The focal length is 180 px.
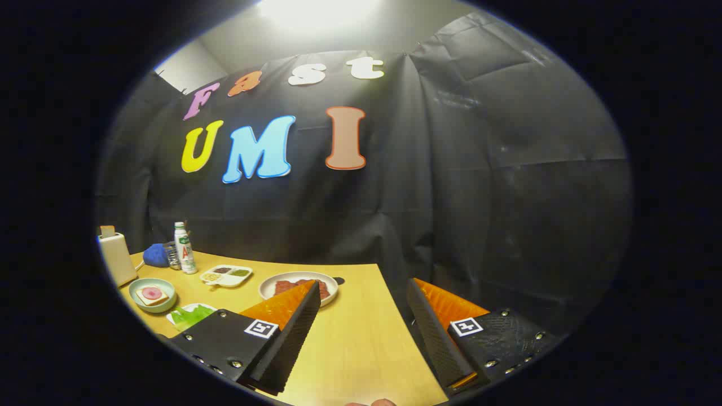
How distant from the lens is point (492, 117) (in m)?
0.44

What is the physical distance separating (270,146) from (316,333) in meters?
0.71

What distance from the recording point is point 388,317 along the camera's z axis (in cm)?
28.7

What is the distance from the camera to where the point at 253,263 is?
54.5 centimetres

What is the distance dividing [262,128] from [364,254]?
72.6cm

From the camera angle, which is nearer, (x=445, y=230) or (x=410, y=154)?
(x=445, y=230)

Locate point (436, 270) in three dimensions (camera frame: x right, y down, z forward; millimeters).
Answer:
(267, 282, 617)

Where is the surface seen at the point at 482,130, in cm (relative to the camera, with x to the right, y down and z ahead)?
(40.9, -30.5, 48.6)

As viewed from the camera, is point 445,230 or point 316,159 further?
point 316,159

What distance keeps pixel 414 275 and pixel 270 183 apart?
2.223ft

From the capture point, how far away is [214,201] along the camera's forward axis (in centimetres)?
60.2

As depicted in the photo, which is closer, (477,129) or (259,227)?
(477,129)

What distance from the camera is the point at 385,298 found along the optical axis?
368mm

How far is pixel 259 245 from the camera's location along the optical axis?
0.63m

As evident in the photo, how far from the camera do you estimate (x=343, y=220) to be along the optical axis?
66.1 centimetres

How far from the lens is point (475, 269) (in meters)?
0.49

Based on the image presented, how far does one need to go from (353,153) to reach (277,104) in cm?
45.8

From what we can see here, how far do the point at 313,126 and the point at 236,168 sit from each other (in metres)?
0.39

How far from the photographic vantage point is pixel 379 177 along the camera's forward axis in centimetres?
66.0

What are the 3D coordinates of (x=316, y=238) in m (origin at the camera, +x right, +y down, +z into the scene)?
(-0.186, 0.139, 0.655)

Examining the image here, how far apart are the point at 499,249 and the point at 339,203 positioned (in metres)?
0.58
